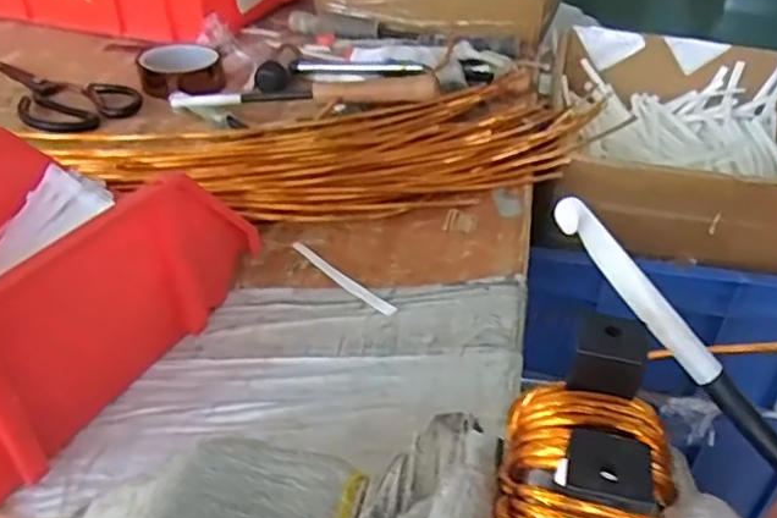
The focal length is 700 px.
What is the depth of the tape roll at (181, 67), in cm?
79.8
